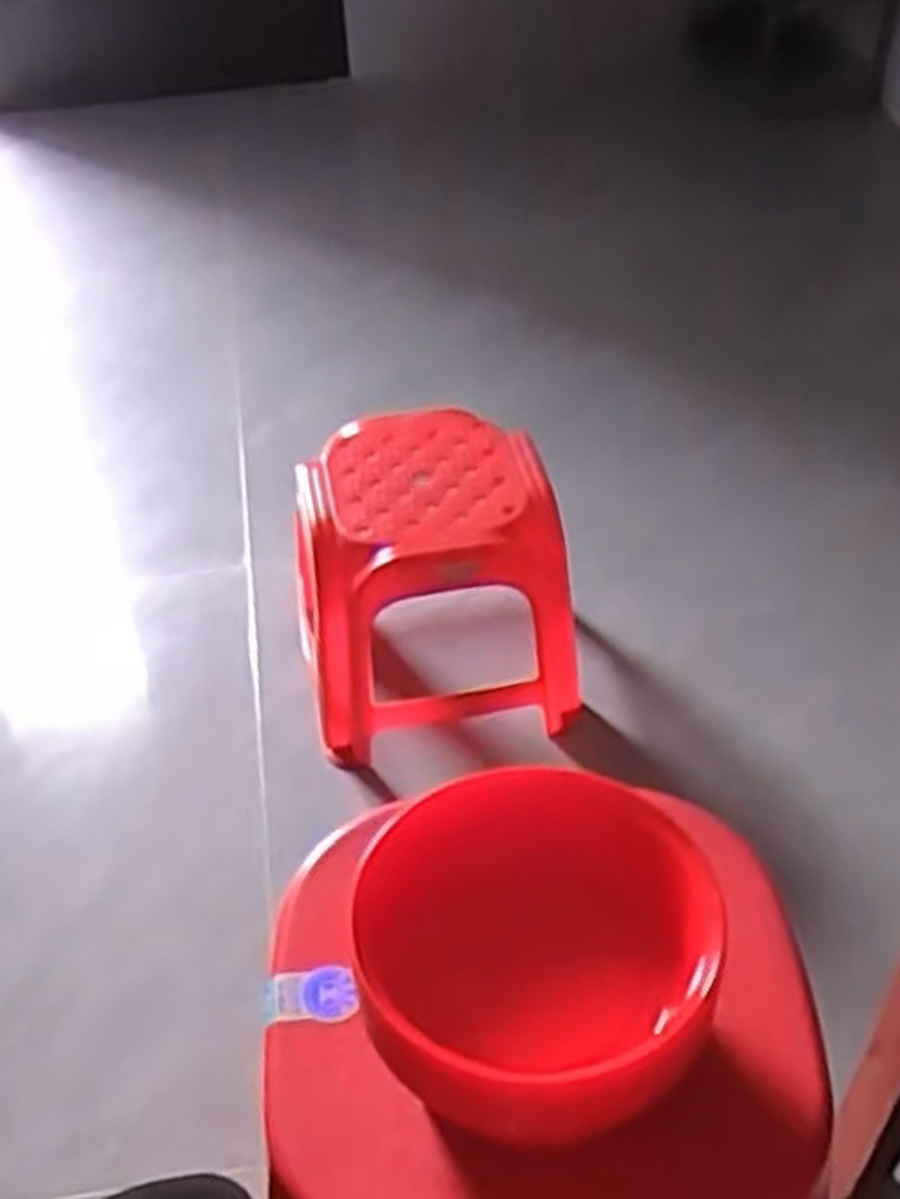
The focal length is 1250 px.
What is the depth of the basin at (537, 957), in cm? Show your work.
Opposite edges: (537, 766), (537, 1148)
Actual size ≈ 18.2 cm
Size in the image = 1148 − 766 = 382 px
Distance = focal length × actual size ÷ size in the image = 1250 × 18.2 ÷ 382 = 59.6 cm
